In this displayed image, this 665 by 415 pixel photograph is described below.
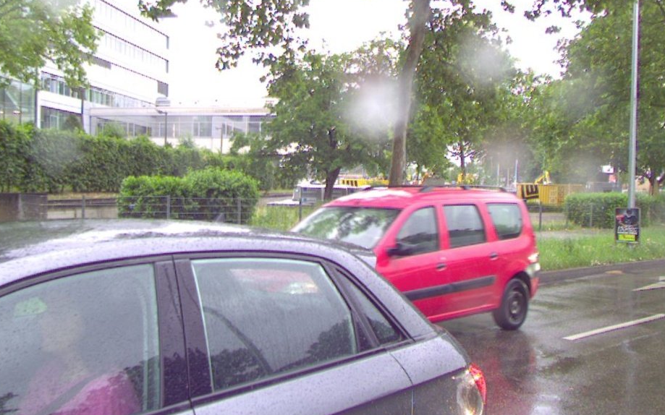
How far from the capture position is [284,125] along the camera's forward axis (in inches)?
1304

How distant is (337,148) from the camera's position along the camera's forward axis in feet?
110

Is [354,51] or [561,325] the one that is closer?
[561,325]

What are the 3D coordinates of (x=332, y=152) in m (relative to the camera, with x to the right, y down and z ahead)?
(-0.08, -2.50, 33.91)

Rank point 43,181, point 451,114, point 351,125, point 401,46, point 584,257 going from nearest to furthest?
point 584,257
point 401,46
point 451,114
point 43,181
point 351,125

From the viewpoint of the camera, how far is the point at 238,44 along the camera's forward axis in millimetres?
14199

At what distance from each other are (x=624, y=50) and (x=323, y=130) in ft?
50.0

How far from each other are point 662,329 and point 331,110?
101 feet

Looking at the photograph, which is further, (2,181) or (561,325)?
(2,181)

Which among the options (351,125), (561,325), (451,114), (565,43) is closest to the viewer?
(561,325)

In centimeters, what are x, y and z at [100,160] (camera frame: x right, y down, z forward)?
(-788, -155, 2365)

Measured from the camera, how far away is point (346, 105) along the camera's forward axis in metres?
32.8

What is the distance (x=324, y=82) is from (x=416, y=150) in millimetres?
5444

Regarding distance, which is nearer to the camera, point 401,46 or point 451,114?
point 401,46

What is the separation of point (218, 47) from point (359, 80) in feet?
68.5

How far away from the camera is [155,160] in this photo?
28125 millimetres

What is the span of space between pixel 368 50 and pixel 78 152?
1623 cm

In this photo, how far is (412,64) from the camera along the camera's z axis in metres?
17.8

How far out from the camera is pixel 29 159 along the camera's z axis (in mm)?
19561

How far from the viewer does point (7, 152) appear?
1807 centimetres

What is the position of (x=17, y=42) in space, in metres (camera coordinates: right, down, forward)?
(-12.15, -6.15, 26.51)

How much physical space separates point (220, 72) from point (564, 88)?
53.4 ft

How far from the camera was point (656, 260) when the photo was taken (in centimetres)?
1819
